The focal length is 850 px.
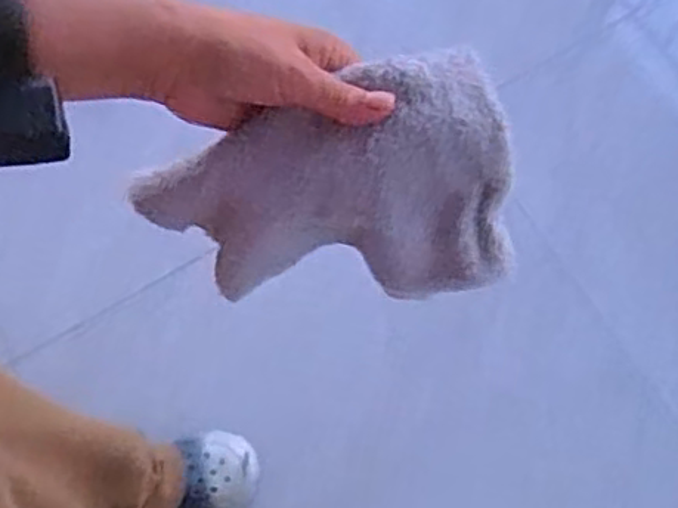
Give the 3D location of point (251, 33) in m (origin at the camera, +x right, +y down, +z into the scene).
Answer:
(-0.040, -0.102, 0.391)

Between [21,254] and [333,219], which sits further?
[21,254]

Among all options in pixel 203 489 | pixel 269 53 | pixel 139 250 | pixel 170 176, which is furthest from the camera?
pixel 139 250

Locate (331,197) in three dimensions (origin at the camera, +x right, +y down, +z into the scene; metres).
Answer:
(-0.004, -0.028, 0.419)

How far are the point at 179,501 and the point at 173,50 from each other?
87.6 cm

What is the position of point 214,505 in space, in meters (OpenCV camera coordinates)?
(-0.171, 0.348, 1.174)

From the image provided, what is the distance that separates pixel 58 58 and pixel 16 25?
0.036 meters

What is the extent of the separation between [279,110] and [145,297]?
0.982m

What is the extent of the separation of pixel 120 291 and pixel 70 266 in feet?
0.273

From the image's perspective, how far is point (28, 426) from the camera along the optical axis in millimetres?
578

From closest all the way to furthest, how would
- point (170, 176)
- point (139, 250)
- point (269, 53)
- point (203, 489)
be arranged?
1. point (269, 53)
2. point (170, 176)
3. point (203, 489)
4. point (139, 250)

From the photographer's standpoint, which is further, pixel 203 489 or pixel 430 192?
pixel 203 489

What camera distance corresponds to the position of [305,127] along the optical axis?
40.8cm

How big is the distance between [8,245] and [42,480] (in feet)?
2.546

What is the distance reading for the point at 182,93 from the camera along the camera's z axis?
41.2 centimetres

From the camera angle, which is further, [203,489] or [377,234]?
[203,489]

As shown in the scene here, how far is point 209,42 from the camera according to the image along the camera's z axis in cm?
39.0

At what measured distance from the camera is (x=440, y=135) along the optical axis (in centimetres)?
40.3

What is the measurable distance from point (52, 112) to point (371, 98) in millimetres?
143

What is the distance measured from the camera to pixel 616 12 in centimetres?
271.4

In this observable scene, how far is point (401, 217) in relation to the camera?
0.417 metres

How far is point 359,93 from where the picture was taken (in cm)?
40.2

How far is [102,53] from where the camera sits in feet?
1.300
